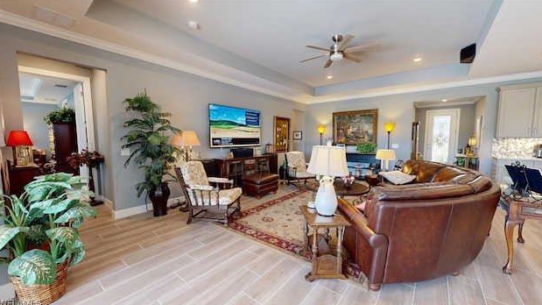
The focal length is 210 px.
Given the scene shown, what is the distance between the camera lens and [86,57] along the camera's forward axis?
3.06 meters

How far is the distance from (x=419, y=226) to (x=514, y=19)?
2.65m

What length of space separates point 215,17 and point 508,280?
14.5 ft

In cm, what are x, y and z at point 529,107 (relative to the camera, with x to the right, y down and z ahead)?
(541, -94, 447)

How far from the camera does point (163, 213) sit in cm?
367

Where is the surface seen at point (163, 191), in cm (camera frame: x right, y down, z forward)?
(-186, 68, 366)

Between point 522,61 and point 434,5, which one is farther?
point 522,61

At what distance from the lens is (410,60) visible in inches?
181

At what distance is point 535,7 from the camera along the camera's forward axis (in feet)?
7.01

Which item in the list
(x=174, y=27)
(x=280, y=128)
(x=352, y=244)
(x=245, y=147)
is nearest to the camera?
(x=352, y=244)

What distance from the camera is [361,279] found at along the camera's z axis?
2.04 meters

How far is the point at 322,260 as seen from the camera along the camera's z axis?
208 centimetres

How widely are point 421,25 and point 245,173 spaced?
4286 millimetres

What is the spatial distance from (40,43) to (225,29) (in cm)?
235

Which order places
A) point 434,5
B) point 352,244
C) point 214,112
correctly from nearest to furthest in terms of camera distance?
1. point 352,244
2. point 434,5
3. point 214,112

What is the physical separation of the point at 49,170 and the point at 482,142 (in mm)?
10253

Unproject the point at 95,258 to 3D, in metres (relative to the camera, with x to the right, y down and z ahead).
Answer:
(-1.98, 1.20, 2.37)

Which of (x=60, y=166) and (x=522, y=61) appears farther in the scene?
(x=60, y=166)

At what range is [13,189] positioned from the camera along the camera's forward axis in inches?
90.9

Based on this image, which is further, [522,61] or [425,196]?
[522,61]

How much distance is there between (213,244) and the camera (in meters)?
2.73

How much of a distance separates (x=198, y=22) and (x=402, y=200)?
132 inches

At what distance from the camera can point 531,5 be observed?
2.11m
